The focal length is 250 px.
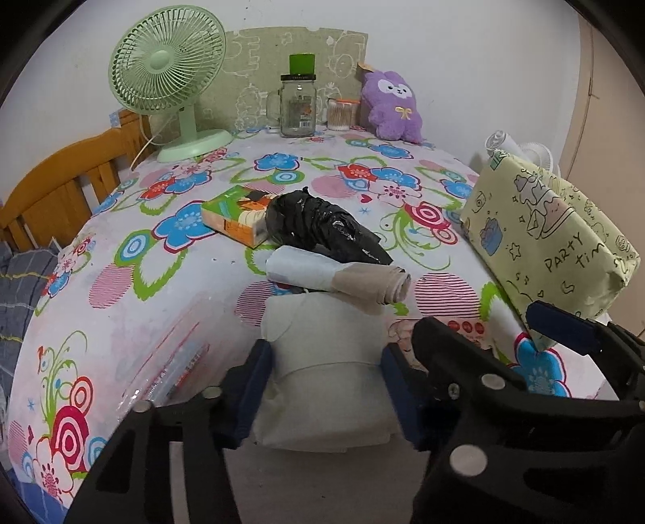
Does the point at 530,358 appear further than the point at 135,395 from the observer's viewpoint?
Yes

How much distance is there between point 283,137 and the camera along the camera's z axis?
17.91 inches

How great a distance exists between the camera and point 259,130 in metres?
0.504

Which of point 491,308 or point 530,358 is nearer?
point 530,358

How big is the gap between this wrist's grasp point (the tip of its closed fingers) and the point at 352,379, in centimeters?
3.2

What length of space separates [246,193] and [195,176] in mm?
170

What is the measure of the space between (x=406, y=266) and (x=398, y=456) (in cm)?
14.3

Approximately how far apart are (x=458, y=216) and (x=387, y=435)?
258 millimetres

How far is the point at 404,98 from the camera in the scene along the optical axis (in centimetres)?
44.2

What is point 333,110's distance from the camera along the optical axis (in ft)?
1.561

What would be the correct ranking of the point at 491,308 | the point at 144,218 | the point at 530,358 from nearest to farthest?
the point at 530,358
the point at 491,308
the point at 144,218

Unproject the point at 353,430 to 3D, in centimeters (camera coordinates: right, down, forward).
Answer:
(1.2, 6.1, 8.9)

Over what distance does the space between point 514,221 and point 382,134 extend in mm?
424

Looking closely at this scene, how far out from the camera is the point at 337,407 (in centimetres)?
9.4

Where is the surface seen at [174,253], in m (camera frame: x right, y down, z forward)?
(-0.136, -0.026, 0.195)

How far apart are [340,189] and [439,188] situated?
15.3cm

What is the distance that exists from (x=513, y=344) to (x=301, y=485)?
0.172 metres

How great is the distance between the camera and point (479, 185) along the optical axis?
192mm

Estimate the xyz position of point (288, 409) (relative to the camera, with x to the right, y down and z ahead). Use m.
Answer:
(-0.016, 0.055, 0.095)

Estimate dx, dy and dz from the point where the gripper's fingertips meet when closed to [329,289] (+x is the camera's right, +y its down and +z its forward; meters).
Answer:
(0.003, -0.030, 0.009)

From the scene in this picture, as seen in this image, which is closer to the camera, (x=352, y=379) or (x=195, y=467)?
(x=195, y=467)

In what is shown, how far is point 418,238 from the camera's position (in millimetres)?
222

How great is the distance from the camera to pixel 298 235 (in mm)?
167

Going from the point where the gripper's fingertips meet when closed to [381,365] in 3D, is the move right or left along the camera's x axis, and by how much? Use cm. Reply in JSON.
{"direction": "right", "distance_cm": 2.6}

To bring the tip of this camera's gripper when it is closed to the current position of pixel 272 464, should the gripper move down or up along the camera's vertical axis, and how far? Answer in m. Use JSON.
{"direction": "down", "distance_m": 0.055}

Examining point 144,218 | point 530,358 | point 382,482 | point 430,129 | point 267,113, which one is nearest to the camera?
point 382,482

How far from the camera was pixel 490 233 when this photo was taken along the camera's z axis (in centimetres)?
18.8
